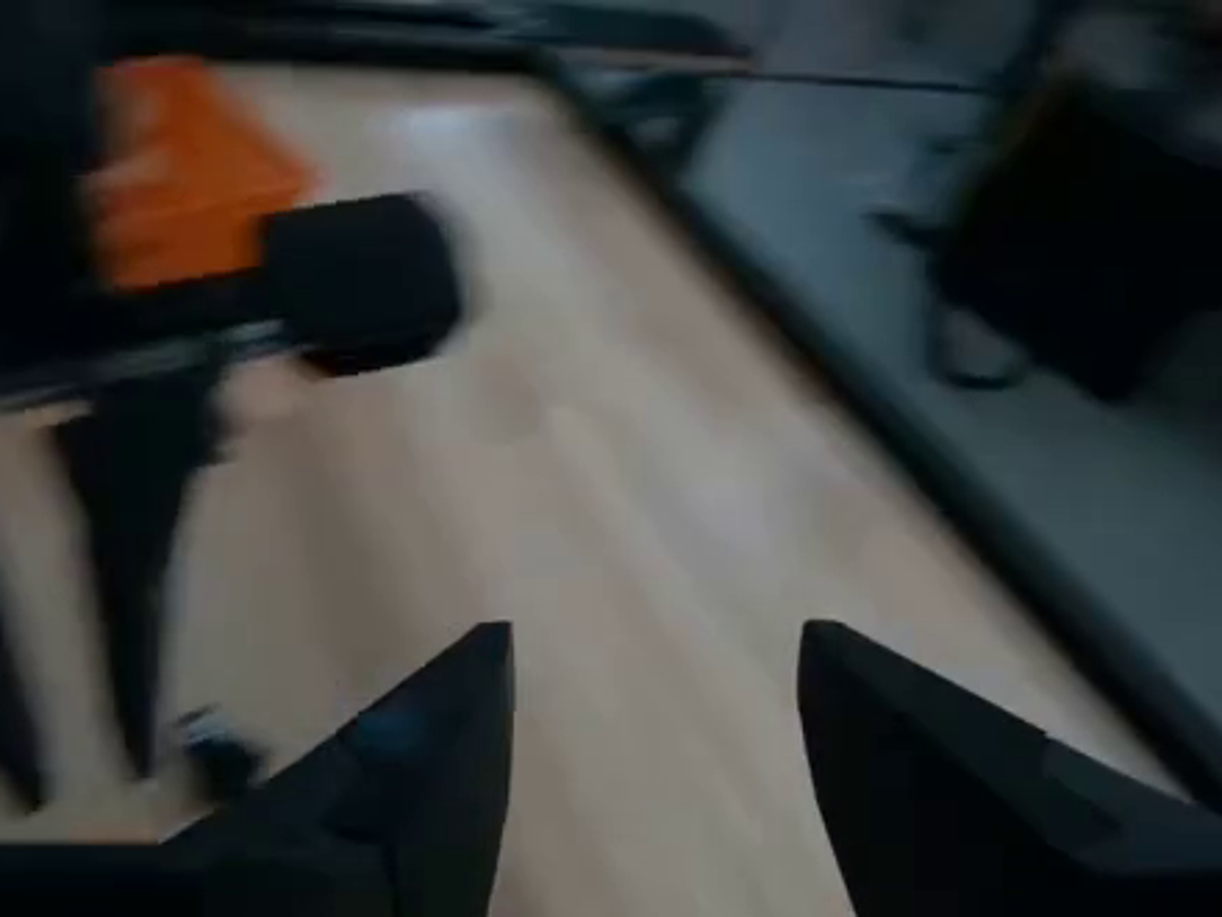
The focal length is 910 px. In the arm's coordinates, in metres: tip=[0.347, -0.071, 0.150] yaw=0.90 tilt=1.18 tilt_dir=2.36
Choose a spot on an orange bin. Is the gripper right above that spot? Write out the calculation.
Orange bin: pixel (204, 170)
Spot straight below the gripper: below the image
Offset right in the image ≈ -0.149 m
Offset up in the image ≈ 0.329 m
Image right, in the arm's axes = (cos(yaw), sin(yaw)) = (cos(0.90), sin(0.90)) = (0.622, 0.783)
Image up, in the arm's axes = (-sin(yaw), cos(yaw)) = (-0.783, 0.622)
Move = offset right · image right + offset up · image up = -0.149 · (0.622, 0.783) + 0.329 · (-0.783, 0.622) = (-0.350, 0.088) m
New position = tip + move = (0.347, -0.071) + (-0.350, 0.088) = (-0.003, 0.017) m
Length of the move = √((-0.350)² + 0.088²) = 0.361 m
Lined up (within 0.02 m)? 0.361 ≥ 0.02, so no
